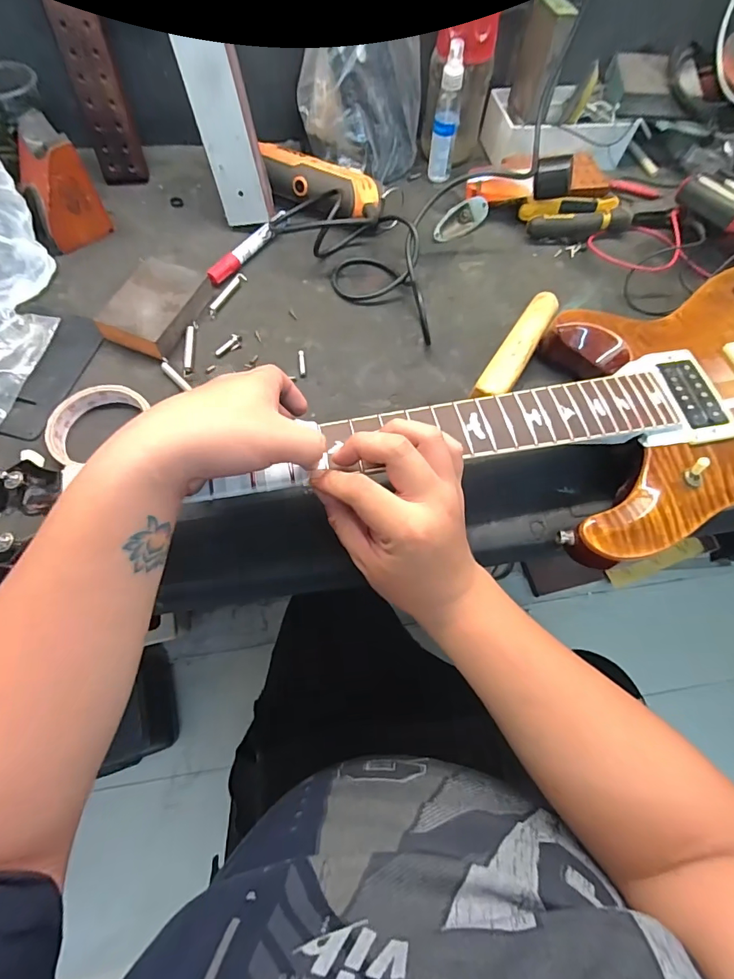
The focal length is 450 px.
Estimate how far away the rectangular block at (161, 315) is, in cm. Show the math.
Opposite edges: (184, 266), (124, 347)
Physical size across the view ≈ 10.3 cm
Size in pixels = sqrt((184 - 124)^2 + (347 - 266)^2) = 101 px
Distance from the camera = focal length * physical size / size in pixels = 450 * 10.3 / 101 = 45.9 cm
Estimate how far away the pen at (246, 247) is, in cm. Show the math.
Opposite edges: (210, 282), (286, 213)
Physical size across the view ≈ 11.6 cm
Size in pixels = sqrt((286 - 210)^2 + (282 - 213)^2) = 103 px
Distance from the camera = focal length * physical size / size in pixels = 450 * 11.6 / 103 = 50.7 cm
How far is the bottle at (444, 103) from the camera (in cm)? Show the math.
Opposite edges: (462, 39), (435, 183)
Physical size across the view ≈ 17.5 cm
Size in pixels = sqrt((462 - 435)^2 + (183 - 39)^2) = 147 px
Distance from the camera = focal length * physical size / size in pixels = 450 * 17.5 / 147 = 53.6 cm
